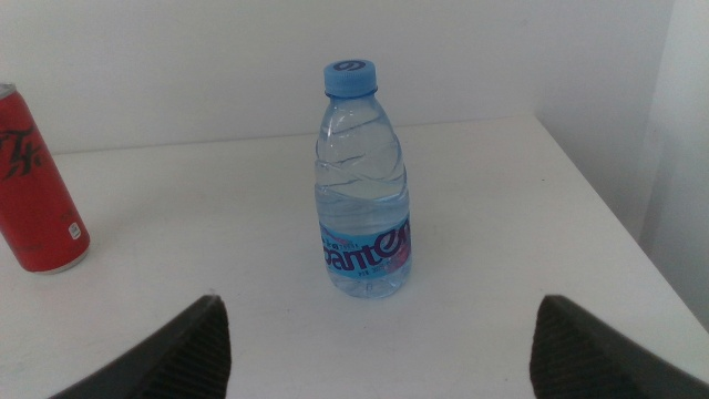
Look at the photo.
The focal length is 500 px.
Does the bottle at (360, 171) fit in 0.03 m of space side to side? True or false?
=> False
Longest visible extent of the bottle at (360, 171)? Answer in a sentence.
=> That's around 0.165 m.
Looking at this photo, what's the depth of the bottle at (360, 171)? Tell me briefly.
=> Roughly 0.316 m from the viewpoint.
